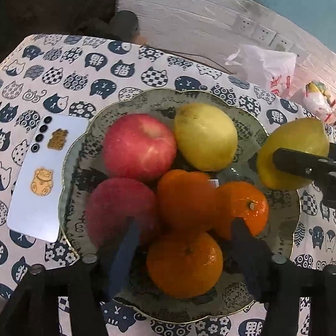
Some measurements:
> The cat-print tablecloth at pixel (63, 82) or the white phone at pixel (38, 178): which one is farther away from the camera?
the cat-print tablecloth
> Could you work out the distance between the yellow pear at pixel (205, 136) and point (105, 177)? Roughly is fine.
approx. 0.12 m
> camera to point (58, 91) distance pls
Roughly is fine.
approx. 0.25 m
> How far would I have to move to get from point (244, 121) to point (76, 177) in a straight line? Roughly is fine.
approx. 0.22 m
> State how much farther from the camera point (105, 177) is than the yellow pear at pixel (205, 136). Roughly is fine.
approx. 0.03 m
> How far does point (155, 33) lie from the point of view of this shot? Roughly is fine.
approx. 0.72 m
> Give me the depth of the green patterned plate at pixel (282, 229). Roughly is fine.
approx. 0.18 m
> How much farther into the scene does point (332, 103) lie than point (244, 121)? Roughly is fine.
approx. 0.35 m
